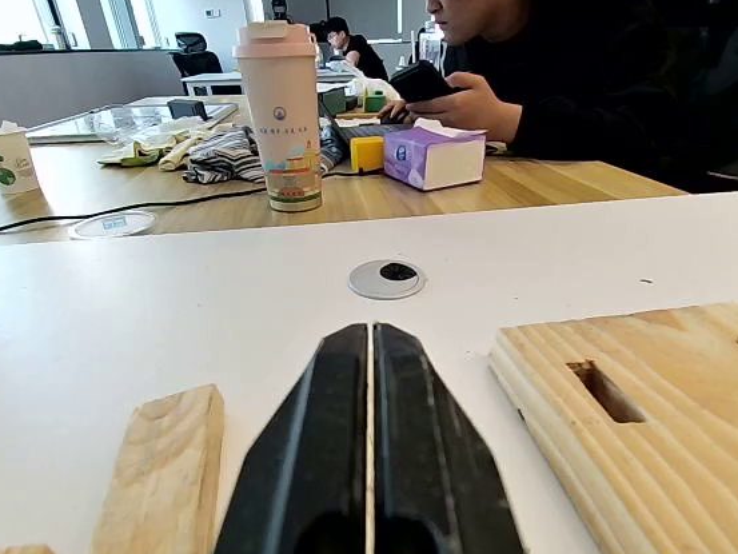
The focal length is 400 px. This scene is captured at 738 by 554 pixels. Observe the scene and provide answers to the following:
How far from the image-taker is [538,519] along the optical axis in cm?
14.4

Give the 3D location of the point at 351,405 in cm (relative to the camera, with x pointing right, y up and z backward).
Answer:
(-0.3, -2.1, -6.5)

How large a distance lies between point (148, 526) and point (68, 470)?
5.4 cm

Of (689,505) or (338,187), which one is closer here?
(689,505)

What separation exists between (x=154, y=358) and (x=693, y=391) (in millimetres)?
257

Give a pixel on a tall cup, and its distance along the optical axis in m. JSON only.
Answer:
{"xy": [279, 112], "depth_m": 0.433}

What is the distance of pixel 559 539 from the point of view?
0.138 metres

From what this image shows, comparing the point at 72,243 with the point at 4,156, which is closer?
the point at 72,243

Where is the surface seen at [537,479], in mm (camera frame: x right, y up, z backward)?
(66, -80, -157)

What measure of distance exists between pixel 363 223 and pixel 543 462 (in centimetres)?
25.3

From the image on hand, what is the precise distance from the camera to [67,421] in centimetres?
18.1

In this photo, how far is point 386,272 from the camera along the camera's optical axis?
29.8 cm

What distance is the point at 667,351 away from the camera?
18.8 cm

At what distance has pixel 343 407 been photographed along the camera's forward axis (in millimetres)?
64

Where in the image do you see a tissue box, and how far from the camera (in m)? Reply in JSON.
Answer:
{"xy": [434, 155], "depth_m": 0.517}

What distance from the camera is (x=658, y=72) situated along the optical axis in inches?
25.29

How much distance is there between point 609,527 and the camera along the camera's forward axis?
0.430 feet

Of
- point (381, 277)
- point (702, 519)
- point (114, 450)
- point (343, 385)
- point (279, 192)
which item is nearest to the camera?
point (343, 385)

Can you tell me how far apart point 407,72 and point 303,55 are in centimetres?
28.1
